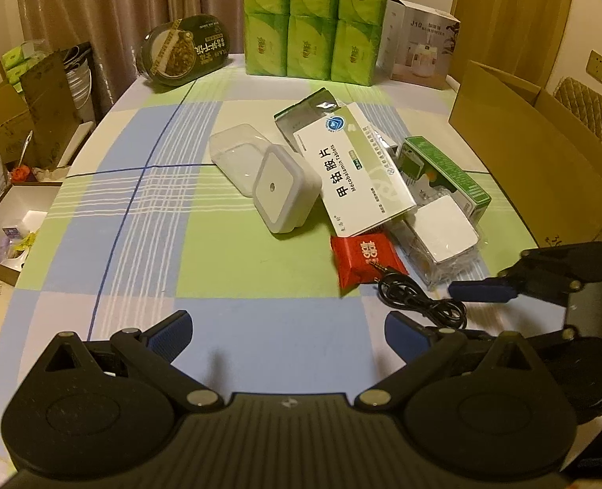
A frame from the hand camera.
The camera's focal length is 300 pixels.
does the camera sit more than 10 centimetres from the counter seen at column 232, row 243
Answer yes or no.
Yes

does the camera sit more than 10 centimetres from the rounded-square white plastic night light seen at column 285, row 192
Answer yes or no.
Yes

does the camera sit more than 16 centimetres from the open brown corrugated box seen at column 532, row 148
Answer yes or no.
Yes

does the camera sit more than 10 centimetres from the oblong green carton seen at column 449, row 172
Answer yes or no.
Yes

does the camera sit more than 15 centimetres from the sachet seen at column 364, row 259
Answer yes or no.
Yes

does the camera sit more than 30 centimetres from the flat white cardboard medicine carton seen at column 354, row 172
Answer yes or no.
No

